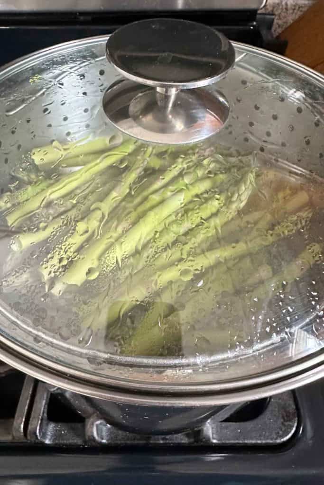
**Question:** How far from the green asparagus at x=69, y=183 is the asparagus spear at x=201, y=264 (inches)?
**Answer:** About 3.4 in.

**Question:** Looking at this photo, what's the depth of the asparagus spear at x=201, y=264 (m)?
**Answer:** I'd estimate 0.353 m.

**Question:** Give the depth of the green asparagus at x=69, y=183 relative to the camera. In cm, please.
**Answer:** Roughly 37.6 cm.

